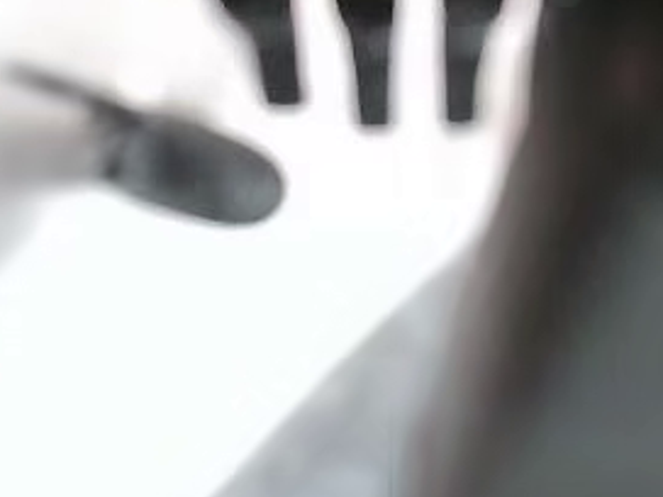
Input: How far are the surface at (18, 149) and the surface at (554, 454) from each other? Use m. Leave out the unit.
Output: 0.261
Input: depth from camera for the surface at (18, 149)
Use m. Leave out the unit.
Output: 0.303
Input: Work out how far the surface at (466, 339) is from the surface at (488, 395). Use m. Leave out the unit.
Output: 0.008
